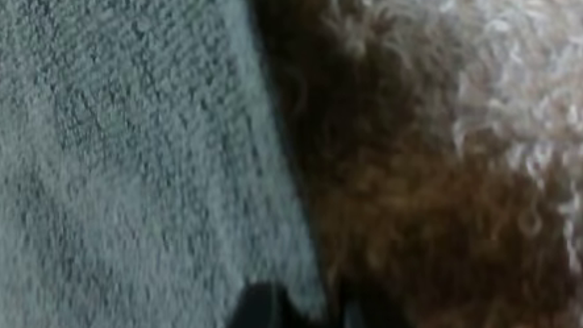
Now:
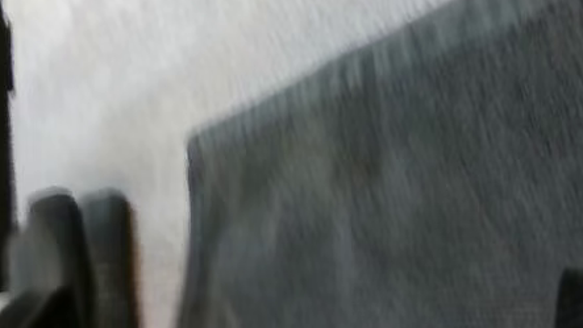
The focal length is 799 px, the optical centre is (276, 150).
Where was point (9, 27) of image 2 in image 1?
out of view
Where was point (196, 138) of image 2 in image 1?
out of view
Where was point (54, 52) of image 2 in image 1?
out of view
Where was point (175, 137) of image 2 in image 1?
out of view
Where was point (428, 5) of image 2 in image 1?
out of view
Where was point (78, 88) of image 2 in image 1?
out of view
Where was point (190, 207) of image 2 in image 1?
out of view
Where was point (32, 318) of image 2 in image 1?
on the gripper
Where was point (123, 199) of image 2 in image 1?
out of view
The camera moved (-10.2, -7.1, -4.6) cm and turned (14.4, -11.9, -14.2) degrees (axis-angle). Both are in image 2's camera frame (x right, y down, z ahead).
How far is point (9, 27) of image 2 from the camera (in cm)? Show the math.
In image 1: out of view, so can't triangulate
Depth: about 76.0 cm
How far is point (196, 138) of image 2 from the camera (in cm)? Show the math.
In image 1: out of view, so can't triangulate
Depth: about 46.3 cm
